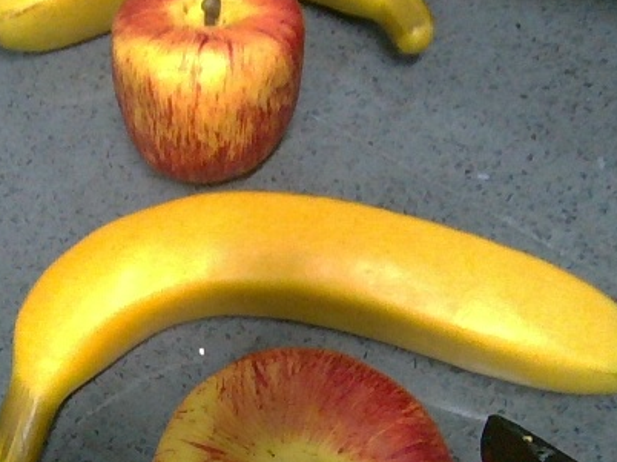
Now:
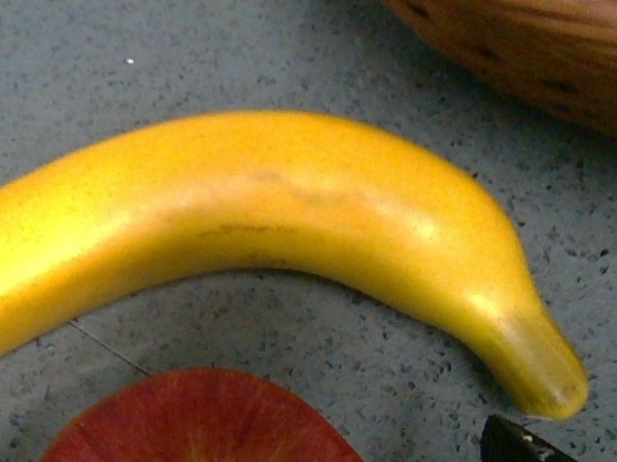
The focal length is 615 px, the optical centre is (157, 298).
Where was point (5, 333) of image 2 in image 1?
[106, 3]
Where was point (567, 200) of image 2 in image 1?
out of view
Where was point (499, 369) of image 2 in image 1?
[386, 20]
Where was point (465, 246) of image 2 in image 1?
out of view
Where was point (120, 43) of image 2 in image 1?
out of view
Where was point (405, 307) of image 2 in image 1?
out of view
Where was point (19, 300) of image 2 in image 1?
out of view
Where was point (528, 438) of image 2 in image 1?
on the gripper
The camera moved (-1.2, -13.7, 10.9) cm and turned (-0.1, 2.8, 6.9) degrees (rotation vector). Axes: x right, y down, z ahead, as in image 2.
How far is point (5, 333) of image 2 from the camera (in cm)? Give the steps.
In image 1: (106, 3)
Lens distortion: small
Without the rotation = (106, 3) rotated by (0.1, -2.8, -6.9) degrees = (40, 10)
Disparity in y = 10 − 333 = -323 px
Pixels from centre = 10 − 298 = -288 px
Depth = (focal length × move down − pixels from centre × move ahead) / disparity = (615 × (-13.7) − (-288) × 10.9) / (-323) = (-8425.5 − (-3139.2)) / (-323) = -5286.3 / (-323) = 16.4 cm
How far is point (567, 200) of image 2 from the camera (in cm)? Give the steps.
In image 1: out of view, so can't triangulate
Depth by eye ≈ 16.9 cm
